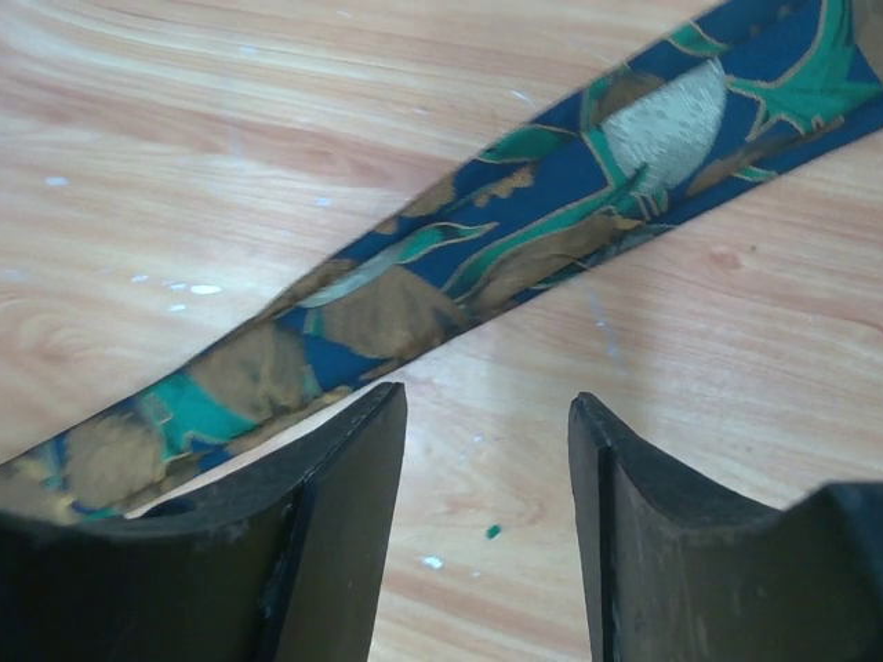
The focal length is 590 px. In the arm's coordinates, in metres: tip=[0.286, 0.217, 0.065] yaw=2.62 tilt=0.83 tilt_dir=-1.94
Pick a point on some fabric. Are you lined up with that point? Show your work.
Fabric: pixel (778, 76)
Where the gripper would land, going straight down: (514, 373)
Error right in the picture ≈ 0.079 m
Error up in the picture ≈ 0.089 m
Picture right, in the arm's axes = (cos(yaw), sin(yaw)) = (cos(2.62), sin(2.62)) = (-0.867, 0.498)
Picture up, in the arm's axes = (-sin(yaw), cos(yaw)) = (-0.498, -0.867)
Move = error right * picture right + error up * picture up = 0.079 * (-0.867, 0.498) + 0.089 * (-0.498, -0.867) = (-0.113, -0.038) m
Goal = tip + move = (0.286, 0.217) + (-0.113, -0.038) = (0.173, 0.179) m
Length of the move = sqrt((-0.113)^2 + (-0.038)^2) = 0.119 m
Lined up (within 0.02 m)? 0.119 >= 0.02, so no
